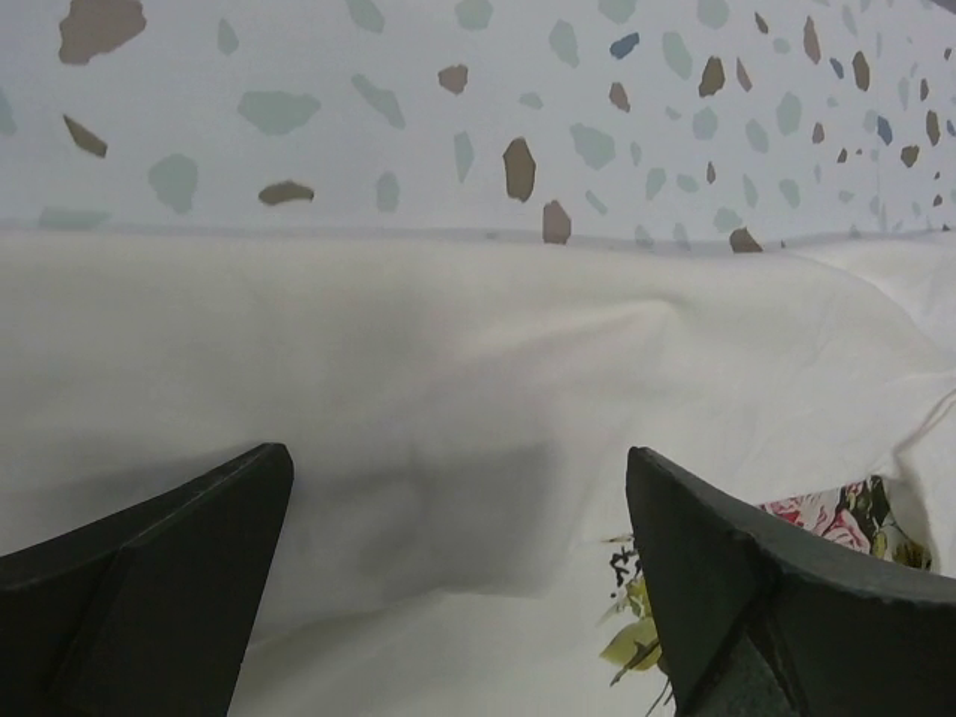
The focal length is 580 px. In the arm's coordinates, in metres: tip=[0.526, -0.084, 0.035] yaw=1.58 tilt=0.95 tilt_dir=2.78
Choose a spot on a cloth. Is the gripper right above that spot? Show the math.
Cloth: pixel (459, 395)
Where the gripper would land: (418, 447)
Offset right in the image ≈ 0.013 m
Offset up in the image ≈ 0.016 m
Image right, in the arm's axes = (cos(yaw), sin(yaw)) = (cos(1.58), sin(1.58)) = (-0.009, 1.000)
Image up, in the arm's axes = (-sin(yaw), cos(yaw)) = (-1.000, -0.009)
Move = offset right × image right + offset up × image up = 0.013 × (-0.009, 1.000) + 0.016 × (-1.000, -0.009) = (-0.016, 0.013) m
Target = tip + move = (0.526, -0.084) + (-0.016, 0.013) = (0.510, -0.071) m
Distance to move = √((-0.016)² + 0.013²) = 0.021 m
Lined up (within 0.02 m)? 0.021 ≥ 0.02, so no
